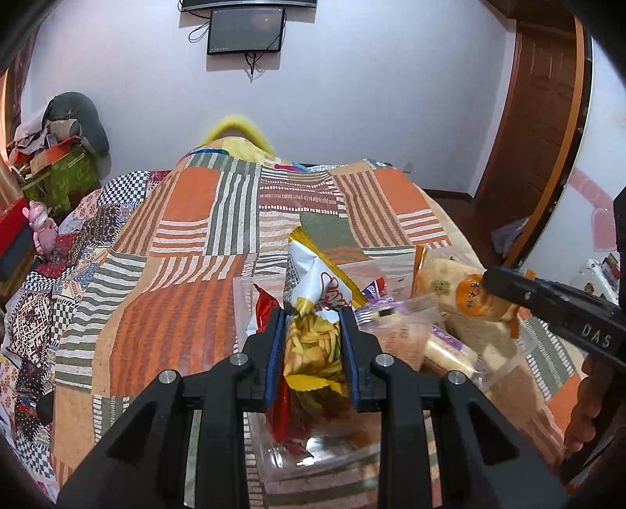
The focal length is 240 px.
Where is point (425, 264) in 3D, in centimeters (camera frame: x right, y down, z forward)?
(9.2, 0.9, 18.3)

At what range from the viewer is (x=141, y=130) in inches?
40.30

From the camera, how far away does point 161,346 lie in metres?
0.204

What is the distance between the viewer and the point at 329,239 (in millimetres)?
471

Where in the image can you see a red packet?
(266, 309)

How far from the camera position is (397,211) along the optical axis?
552 millimetres

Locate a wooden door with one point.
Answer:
(544, 110)

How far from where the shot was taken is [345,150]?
4.895 ft

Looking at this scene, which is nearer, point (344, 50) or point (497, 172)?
point (344, 50)

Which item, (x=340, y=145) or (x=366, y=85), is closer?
(x=366, y=85)

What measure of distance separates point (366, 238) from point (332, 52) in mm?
1240

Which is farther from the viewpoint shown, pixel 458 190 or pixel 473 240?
pixel 458 190

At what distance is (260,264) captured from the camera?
0.364m

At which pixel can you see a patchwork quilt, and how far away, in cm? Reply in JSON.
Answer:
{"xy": [188, 243], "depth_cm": 42.0}

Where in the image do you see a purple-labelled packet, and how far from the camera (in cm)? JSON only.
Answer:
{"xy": [446, 345], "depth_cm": 14.3}

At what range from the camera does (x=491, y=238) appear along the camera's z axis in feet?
5.034

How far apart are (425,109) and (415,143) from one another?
0.285 metres

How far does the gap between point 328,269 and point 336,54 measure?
1.477 metres

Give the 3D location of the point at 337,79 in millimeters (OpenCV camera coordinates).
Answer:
(136, -1025, 1148)

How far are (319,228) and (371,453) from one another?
1.375ft

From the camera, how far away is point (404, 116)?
1385 millimetres

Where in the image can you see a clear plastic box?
(243, 294)

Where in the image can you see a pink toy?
(41, 227)
